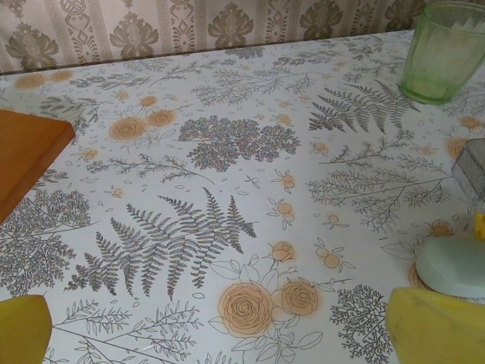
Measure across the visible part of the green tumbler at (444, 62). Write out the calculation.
True size ≈ 11.5 cm
Edges: (433, 103), (461, 2)
Size in the image = √((461 - 433)² + (103 - 2)²) = 105 px
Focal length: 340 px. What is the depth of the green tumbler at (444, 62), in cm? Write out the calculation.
Depth = focal length × true size / size in the image = 340 × 11.5 / 105 = 37.2 cm
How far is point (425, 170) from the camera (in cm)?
33.4
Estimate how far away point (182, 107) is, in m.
0.409
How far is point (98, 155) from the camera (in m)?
0.356
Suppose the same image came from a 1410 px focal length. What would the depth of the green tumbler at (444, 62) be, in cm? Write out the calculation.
Depth = focal length × true size / size in the image = 1410 × 11.5 / 105 = 154.4 cm
